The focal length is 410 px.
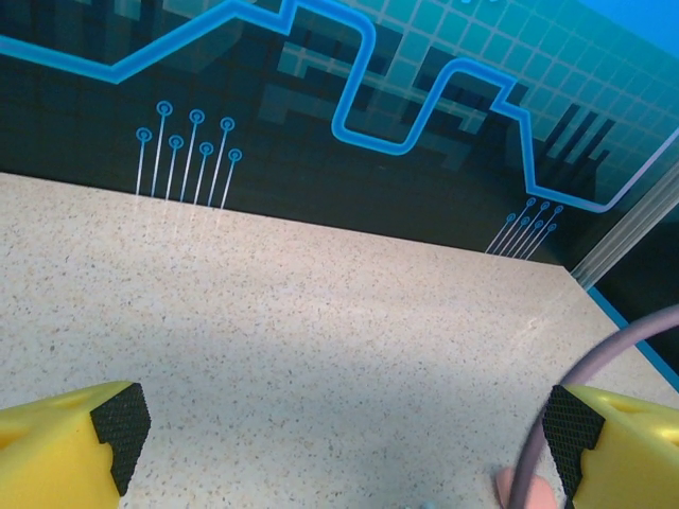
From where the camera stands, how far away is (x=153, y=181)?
537 millimetres

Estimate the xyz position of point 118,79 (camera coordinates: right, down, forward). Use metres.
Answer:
(-0.244, -0.193, 0.452)

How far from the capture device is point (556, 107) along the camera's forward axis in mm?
619

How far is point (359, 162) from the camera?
1.963ft

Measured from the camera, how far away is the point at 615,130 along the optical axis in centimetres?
67.5

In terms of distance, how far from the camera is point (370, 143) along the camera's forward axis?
0.58 meters

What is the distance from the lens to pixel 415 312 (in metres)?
0.57

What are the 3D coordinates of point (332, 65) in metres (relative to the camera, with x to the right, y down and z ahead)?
(-0.008, -0.230, 0.501)

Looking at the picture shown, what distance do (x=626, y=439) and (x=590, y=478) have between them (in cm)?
1.5

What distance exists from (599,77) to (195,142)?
22.99 inches

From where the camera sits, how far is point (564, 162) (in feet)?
2.28

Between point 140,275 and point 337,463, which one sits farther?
point 140,275

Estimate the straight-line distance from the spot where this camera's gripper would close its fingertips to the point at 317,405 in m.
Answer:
0.33

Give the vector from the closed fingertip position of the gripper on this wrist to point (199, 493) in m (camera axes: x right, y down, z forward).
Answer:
(-0.106, 0.147, 0.216)

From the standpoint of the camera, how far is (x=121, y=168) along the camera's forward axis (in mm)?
516

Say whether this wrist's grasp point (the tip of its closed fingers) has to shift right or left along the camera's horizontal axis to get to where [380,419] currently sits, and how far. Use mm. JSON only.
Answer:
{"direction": "right", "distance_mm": 40}

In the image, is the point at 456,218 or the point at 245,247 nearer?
the point at 245,247

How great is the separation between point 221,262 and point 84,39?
274 mm

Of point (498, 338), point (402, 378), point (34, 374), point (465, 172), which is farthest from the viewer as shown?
point (465, 172)

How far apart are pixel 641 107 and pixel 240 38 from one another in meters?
0.63

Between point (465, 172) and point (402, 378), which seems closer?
point (402, 378)

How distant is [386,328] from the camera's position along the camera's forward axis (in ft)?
1.73

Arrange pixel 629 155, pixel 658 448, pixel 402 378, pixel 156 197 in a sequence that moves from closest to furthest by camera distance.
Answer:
pixel 658 448 < pixel 402 378 < pixel 156 197 < pixel 629 155

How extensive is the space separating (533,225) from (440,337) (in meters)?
0.36

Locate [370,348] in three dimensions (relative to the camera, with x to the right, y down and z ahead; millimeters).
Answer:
(37, 112, 489)

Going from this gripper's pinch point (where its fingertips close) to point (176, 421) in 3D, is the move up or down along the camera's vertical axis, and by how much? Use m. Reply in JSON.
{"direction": "down", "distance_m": 0.106}

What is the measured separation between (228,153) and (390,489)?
42.8cm
